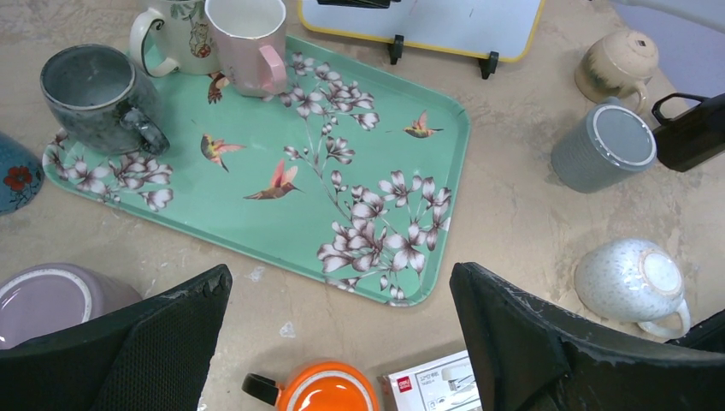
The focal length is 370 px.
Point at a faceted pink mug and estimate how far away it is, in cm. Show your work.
Position in the image: (248, 20)
Edge pixels: (217, 48), (284, 47)
Apparent size = sqrt((284 - 217)^2 + (48 - 47)^2) = 67 px
Physical size ≈ 7.1 cm
Depth = focal length * physical size / apparent size = 370 * 7.1 / 67 = 39.2 cm
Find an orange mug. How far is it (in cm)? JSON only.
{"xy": [326, 387], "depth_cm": 29.3}
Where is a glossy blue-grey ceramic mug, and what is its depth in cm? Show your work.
Position in the image: (102, 96)
Edge pixels: (71, 135), (143, 75)
Apparent size = sqrt((143 - 71)^2 + (135 - 75)^2) = 94 px
Physical size ≈ 9.3 cm
Depth = focal length * physical size / apparent size = 370 * 9.3 / 94 = 36.6 cm
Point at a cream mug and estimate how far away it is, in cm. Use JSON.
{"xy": [617, 64], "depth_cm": 53.9}
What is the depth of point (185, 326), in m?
0.11
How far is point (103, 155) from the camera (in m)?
0.41
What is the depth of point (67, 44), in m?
0.46
